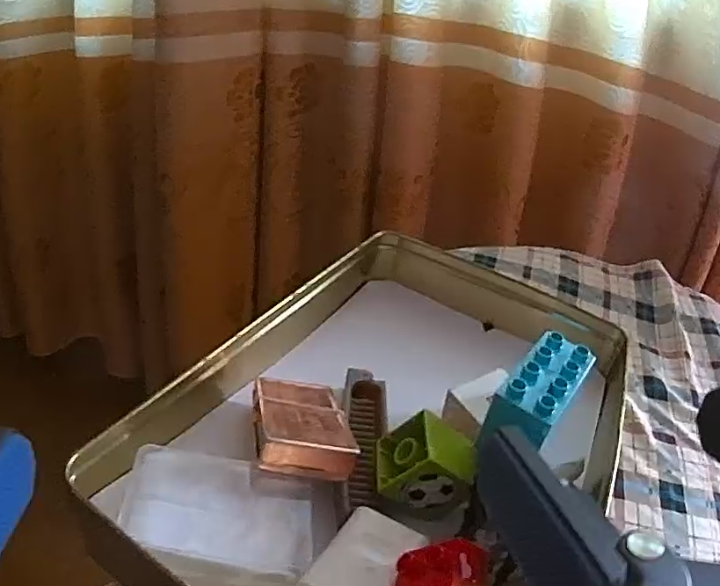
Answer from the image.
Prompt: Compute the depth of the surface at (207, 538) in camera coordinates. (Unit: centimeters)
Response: ~18.7cm

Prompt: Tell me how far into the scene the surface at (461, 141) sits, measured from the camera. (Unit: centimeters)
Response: ~73.0cm

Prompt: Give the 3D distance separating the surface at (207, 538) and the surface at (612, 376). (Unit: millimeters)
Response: ~267mm

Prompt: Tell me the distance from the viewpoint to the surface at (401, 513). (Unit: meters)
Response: ~0.236m

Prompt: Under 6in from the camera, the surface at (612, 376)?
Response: no

